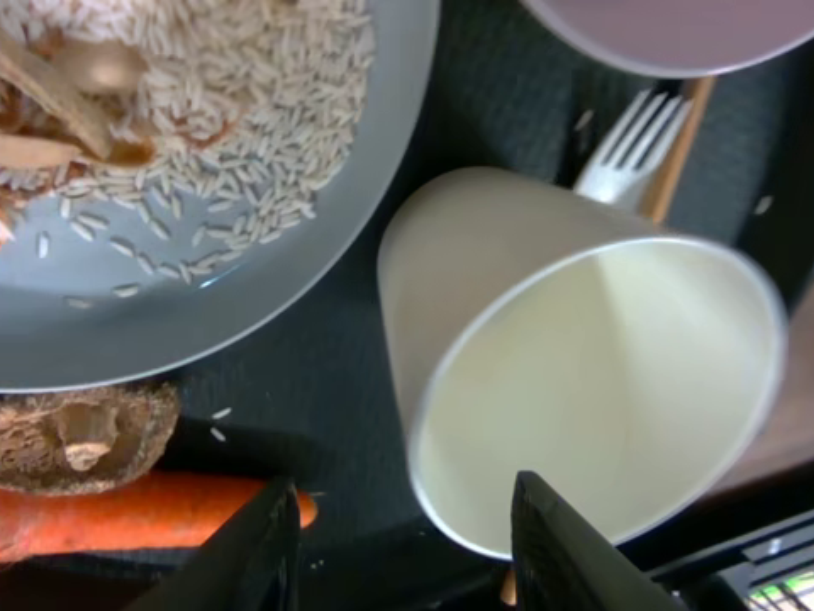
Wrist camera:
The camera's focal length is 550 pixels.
With scissors working down from the picture's top, which of the carrot at column 53, row 518 or the small white cup at column 579, row 391 do they reach first?
A. the small white cup B. the carrot
A.
Which way would a fan aimed from the small white cup at column 579, row 391 at the carrot at column 53, row 518 push the air, right or left as seen by the camera?
A. left B. right
A.
A person stands in front of the camera, facing it. Which of their hands, left or right, is nearer to the carrot at column 53, row 518?
A. left B. right
B.
Which of the carrot at column 53, row 518 or the small white cup at column 579, row 391 leaves more empty space between itself and the top of the image?
A. the carrot B. the small white cup
A.
